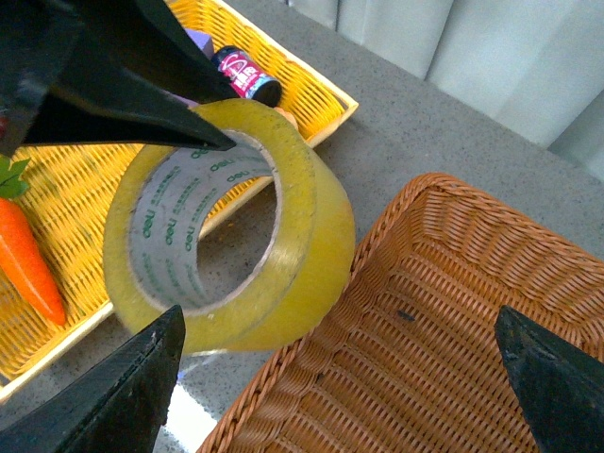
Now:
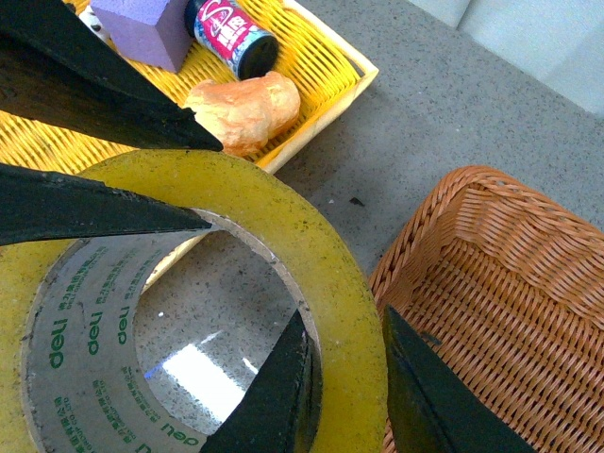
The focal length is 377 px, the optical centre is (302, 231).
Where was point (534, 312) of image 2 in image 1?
[492, 296]
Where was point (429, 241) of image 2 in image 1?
[400, 232]
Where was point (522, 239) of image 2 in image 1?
[477, 233]
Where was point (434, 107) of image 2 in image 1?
[407, 137]
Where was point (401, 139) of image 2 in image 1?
[380, 161]
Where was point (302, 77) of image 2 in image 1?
[300, 113]
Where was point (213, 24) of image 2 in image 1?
[231, 72]
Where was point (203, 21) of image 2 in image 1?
[223, 70]
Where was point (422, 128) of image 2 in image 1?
[397, 153]
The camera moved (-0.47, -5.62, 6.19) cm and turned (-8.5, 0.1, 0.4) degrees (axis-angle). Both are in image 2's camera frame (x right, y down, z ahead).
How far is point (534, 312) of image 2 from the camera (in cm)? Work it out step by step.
In image 1: (492, 296)
Lens distortion: small
Without the rotation = (492, 296) rotated by (8.5, -0.1, -0.4) degrees = (489, 238)
Parallax in y = 238 - 312 = -74 px
Pixels from centre = 238 - 231 = 7 px
Depth = (focal length · move down - pixels from centre · move ahead) / parallax = (377 · (-5.62) - 7 · 6.19) / (-74) = (-2118.74 - 43.33) / (-74) = -2162.07 / (-74) = 29.2 cm
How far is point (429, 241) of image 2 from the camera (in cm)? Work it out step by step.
In image 1: (400, 232)
Lens distortion: small
Without the rotation = (400, 232) rotated by (8.5, -0.1, -0.4) degrees = (400, 175)
Parallax in y = 175 - 241 = -66 px
Pixels from centre = 175 - 231 = -56 px
Depth = (focal length · move down - pixels from centre · move ahead) / parallax = (377 · (-5.62) - (-56) · 6.19) / (-66) = (-2118.74 - (-346.64)) / (-66) = -1772.1 / (-66) = 26.8 cm
